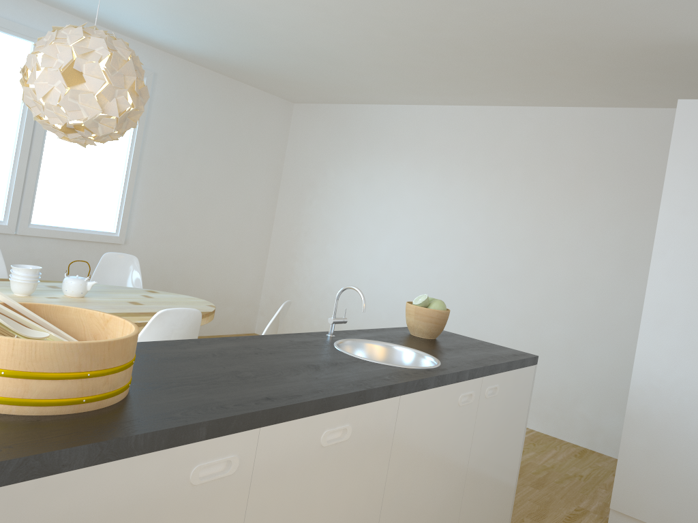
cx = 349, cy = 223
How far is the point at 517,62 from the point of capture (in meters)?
4.14

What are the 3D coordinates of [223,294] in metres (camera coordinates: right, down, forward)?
(-1.36, 0.77, 6.51)

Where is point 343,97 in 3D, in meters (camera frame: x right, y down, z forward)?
(-0.05, -1.30, 6.19)

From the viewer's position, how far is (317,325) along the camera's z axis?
6439 millimetres

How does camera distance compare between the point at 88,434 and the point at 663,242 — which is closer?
the point at 88,434

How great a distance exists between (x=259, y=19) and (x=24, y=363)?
3.49 meters

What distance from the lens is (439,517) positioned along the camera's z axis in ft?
7.13

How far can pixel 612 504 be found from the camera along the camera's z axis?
3.33 m

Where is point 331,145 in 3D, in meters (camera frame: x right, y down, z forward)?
(-0.19, -0.85, 6.59)

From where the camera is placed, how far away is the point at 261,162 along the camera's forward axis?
670 cm

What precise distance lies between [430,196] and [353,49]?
182 centimetres

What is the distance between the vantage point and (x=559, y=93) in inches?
186

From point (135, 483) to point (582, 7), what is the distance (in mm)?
2991

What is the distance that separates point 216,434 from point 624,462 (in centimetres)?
287

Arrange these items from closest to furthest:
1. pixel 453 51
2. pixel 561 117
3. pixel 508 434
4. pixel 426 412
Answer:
pixel 426 412 → pixel 508 434 → pixel 453 51 → pixel 561 117

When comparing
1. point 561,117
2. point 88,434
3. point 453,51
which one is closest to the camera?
point 88,434

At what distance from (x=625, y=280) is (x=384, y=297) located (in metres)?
2.23

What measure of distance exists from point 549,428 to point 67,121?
418cm

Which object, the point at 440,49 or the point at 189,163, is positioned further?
the point at 189,163

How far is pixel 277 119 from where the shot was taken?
268 inches

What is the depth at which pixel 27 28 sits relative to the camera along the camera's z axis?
4.56 metres

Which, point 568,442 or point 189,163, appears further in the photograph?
point 189,163

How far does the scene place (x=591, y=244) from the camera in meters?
4.85
